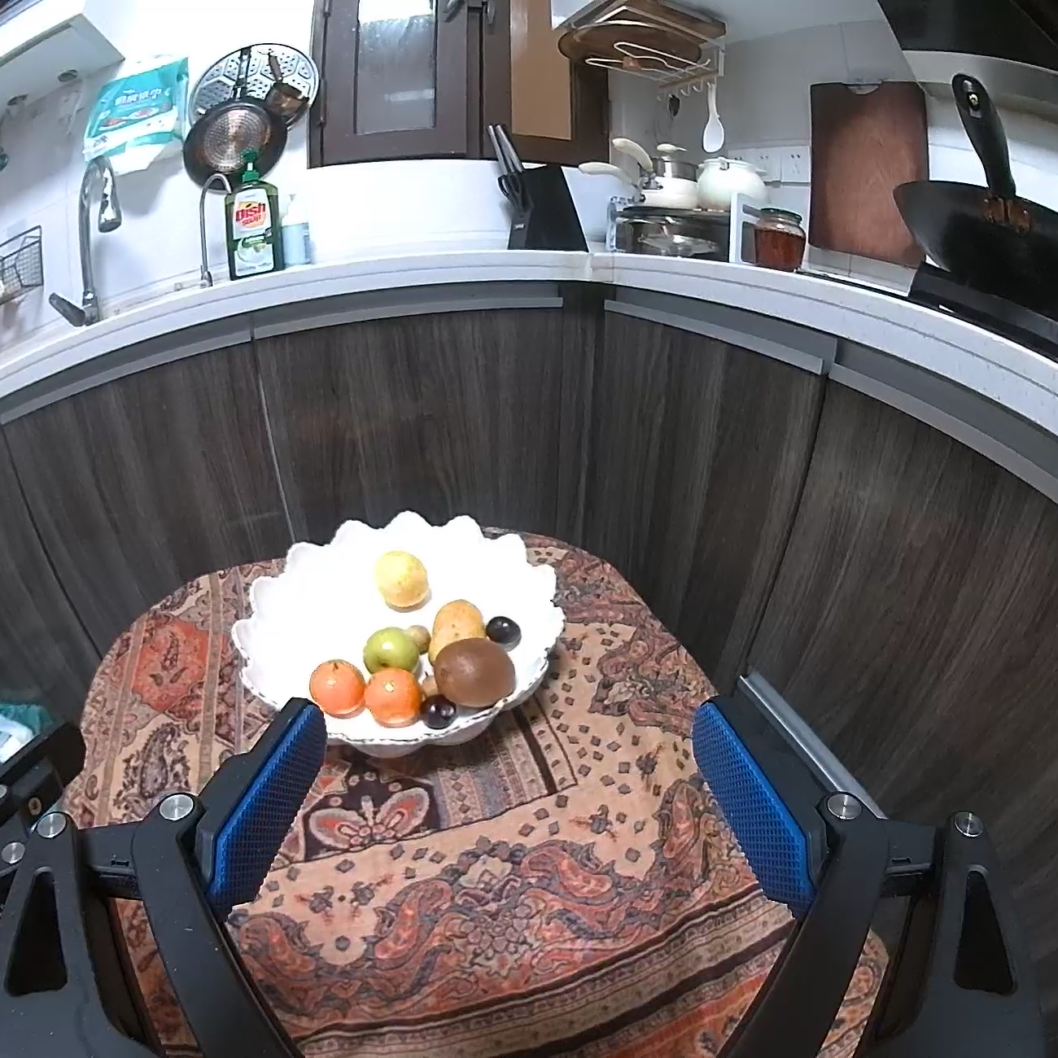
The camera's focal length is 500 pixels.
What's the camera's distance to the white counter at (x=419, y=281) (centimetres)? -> Depth: 51.3 cm.
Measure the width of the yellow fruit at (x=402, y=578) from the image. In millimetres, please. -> 52 mm, roughly.
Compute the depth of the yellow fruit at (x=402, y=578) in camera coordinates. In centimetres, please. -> Close to 47.3 cm.
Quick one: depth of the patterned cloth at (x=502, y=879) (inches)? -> Somewhere near 11.0 in.
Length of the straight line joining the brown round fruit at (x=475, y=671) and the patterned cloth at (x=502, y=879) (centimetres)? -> Roughly 15.1 cm in a straight line.
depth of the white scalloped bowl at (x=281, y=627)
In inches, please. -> 16.8 in from the camera.
